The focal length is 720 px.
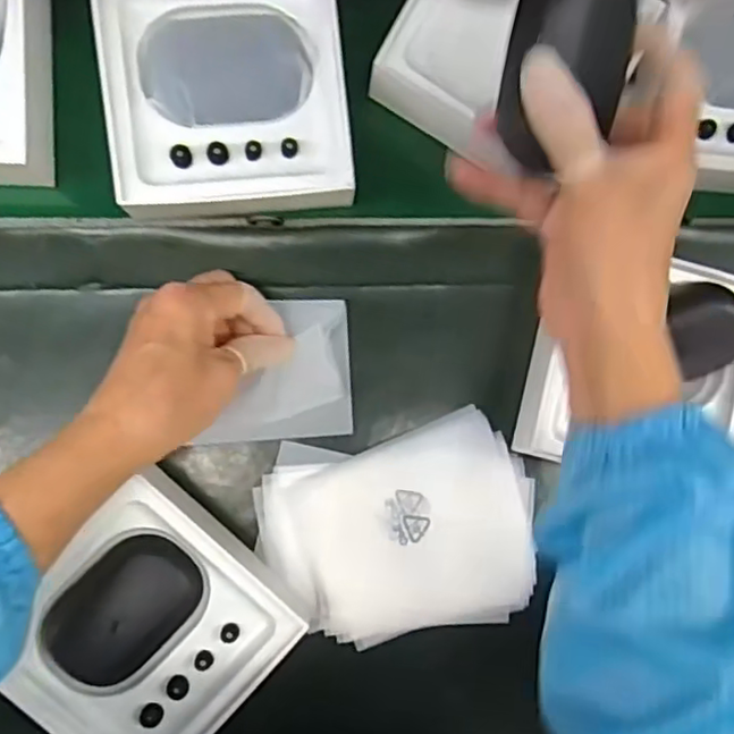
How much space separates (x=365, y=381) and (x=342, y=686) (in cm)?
26.2

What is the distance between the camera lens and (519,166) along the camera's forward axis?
0.34 meters

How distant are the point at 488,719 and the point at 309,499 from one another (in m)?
0.25

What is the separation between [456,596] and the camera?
17.93 inches

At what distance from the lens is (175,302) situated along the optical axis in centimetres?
37.6

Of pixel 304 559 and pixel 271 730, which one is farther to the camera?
pixel 271 730

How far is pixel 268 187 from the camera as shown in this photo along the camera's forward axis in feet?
1.43

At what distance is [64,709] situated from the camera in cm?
40.4

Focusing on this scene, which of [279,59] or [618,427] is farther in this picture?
[279,59]

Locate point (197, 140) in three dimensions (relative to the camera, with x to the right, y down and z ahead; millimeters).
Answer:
(-98, -132, 437)

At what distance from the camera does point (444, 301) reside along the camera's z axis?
1.544ft

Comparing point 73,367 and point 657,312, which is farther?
point 73,367

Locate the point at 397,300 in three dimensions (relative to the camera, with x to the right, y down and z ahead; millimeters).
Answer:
(20, -43, 468)

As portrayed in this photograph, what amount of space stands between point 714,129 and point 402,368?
0.830ft

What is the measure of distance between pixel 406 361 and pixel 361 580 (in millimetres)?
142

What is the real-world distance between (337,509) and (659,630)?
216mm

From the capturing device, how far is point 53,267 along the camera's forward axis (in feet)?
1.48

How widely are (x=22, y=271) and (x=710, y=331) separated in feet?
1.35

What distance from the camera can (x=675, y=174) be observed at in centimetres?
30.8

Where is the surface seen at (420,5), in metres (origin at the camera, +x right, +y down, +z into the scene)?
(0.033, -0.215, 0.441)

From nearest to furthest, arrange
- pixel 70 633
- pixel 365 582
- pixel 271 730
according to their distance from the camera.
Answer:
pixel 70 633 → pixel 365 582 → pixel 271 730

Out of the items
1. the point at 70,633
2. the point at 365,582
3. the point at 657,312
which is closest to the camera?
the point at 657,312

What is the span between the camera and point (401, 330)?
467 mm
